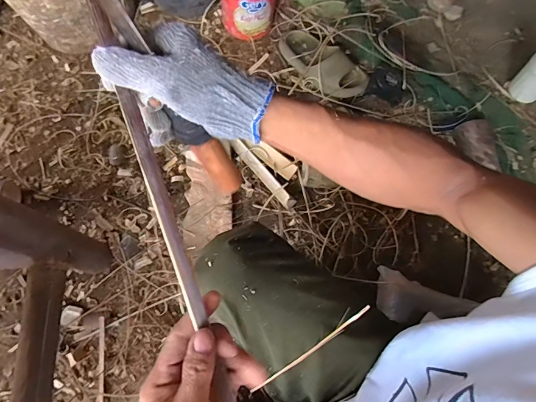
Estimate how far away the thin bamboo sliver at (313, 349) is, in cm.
43.3
